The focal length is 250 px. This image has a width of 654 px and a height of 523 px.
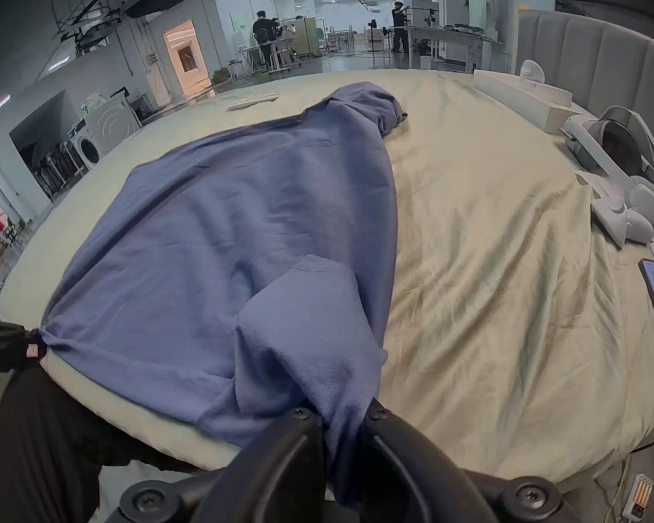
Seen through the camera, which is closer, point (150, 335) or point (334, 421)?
point (334, 421)

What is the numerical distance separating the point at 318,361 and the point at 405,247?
4.96 inches

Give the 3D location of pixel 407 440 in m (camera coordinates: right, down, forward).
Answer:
(0.025, 0.056, 0.063)

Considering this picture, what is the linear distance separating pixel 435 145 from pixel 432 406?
317 mm

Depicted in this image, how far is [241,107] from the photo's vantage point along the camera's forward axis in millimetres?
611

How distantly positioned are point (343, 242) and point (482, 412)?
15.1cm

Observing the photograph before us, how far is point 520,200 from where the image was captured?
0.706 feet

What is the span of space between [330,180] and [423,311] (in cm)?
15.1

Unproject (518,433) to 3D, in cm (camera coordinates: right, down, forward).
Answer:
(11.1, 9.6, 9.4)

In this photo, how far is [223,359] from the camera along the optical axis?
15.1 centimetres

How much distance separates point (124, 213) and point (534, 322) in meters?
0.537

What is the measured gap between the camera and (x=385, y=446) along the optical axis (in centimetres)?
6.2

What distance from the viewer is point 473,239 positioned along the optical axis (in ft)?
0.622

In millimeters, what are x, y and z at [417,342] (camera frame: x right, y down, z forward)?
(56, 49, 143)

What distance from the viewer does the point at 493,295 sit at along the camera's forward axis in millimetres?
154

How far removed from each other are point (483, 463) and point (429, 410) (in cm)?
4.7

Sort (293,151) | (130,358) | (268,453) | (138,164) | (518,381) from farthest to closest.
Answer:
(138,164) → (293,151) → (130,358) → (518,381) → (268,453)

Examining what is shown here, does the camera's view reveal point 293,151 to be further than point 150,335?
Yes

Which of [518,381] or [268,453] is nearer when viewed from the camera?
[268,453]

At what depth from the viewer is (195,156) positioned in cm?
39.7

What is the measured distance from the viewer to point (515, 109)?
40.1cm

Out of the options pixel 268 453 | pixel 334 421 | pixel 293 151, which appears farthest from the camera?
pixel 293 151

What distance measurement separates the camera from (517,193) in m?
0.224
